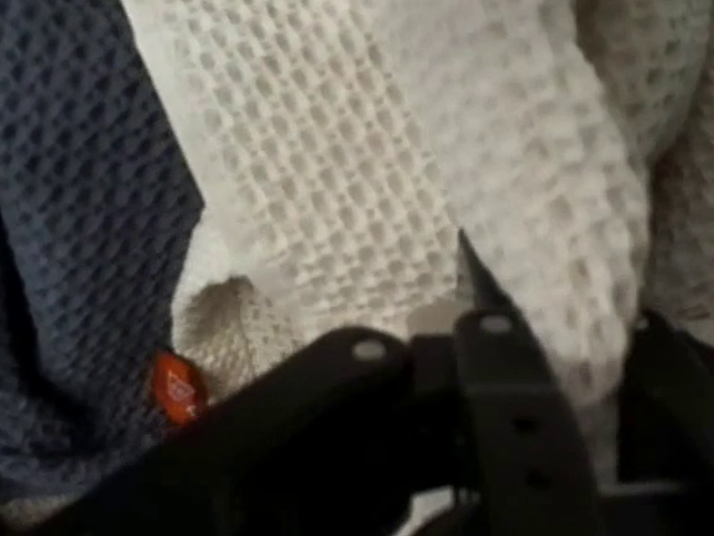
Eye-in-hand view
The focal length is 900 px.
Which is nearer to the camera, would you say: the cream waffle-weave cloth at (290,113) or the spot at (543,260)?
spot at (543,260)
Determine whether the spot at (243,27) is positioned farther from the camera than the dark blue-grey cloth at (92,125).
No.
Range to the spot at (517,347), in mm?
120
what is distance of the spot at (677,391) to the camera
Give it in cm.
10.6
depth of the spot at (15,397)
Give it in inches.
8.1
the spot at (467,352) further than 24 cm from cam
No.
